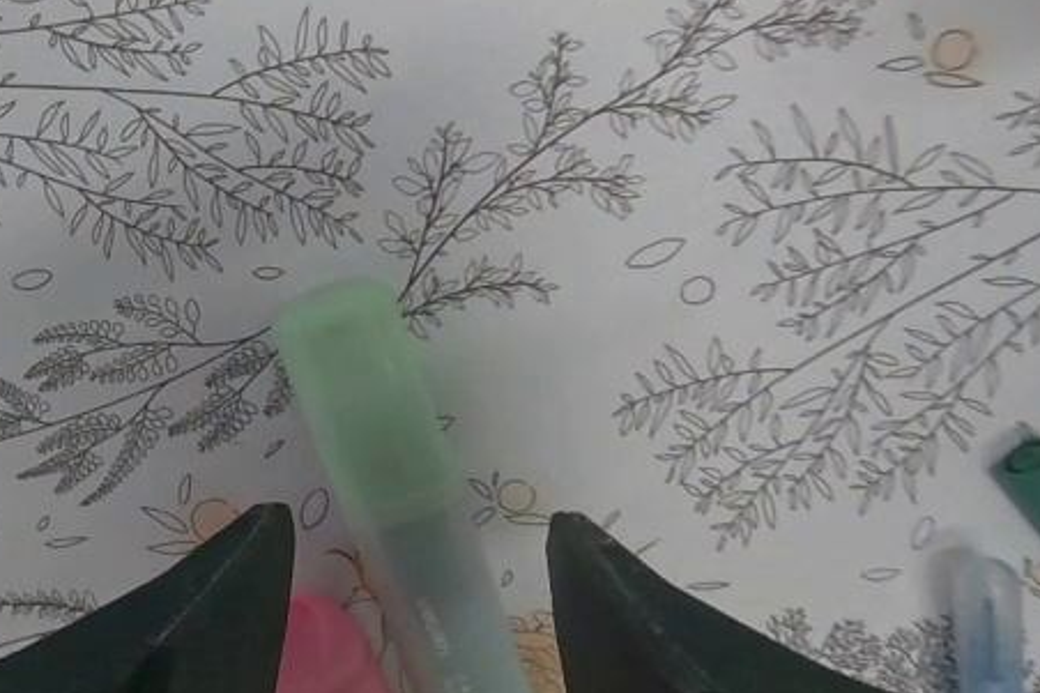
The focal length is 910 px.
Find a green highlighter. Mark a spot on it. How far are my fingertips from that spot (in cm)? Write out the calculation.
Where the fingertips would meet: pixel (417, 529), depth: about 14.9 cm
Green highlighter: pixel (348, 353), depth: about 16.4 cm
Forward = object depth - fingertip depth = 16.4 - 14.9 = 1.5 cm
Right of the fingertips: about -1.3 cm
Down from the fingertips: about -3.0 cm
Distance = sqrt(forward^2 + right^2 + down^2) = sqrt(1.5^2 + (-1.3)^2 + (-3.0)^2) = 3.6 cm
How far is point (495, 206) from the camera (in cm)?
17.4
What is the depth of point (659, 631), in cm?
9.3
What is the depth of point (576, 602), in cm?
12.4
